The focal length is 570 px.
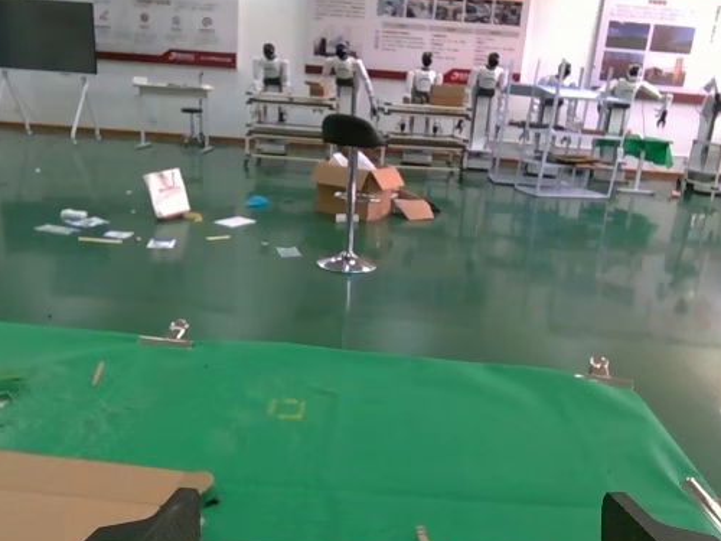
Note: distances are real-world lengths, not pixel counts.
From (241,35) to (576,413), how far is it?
226.20 inches

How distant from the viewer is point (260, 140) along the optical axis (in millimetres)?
5720

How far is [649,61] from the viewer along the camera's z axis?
5.289 m

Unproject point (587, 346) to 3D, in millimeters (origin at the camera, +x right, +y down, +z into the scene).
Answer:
(1034, 348, 2556)

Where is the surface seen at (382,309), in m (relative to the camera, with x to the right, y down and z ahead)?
(0.111, 0.192, 2.813)

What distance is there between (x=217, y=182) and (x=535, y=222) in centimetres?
271.9

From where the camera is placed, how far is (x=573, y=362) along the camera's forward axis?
2.410 meters

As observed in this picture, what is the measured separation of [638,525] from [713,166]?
20.604 ft

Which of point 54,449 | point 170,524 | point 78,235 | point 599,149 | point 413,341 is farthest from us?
point 599,149

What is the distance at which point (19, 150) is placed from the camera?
558.1 centimetres

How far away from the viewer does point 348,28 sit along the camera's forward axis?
18.069ft

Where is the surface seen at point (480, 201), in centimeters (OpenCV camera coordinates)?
(105.4, -60.7, 493.3)

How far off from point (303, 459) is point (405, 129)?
5.304m

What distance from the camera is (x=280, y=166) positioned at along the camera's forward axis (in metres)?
5.659

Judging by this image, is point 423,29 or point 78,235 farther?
point 423,29

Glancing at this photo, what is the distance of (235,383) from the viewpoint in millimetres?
688

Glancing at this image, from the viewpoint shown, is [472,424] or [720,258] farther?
[720,258]

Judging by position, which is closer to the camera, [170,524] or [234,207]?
[170,524]

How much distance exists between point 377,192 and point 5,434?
3746 millimetres

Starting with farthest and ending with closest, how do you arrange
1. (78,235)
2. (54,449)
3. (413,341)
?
1. (78,235)
2. (413,341)
3. (54,449)

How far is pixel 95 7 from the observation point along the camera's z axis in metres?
5.666

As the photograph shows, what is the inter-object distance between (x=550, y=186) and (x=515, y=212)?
96.0 centimetres

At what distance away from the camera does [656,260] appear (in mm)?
3722
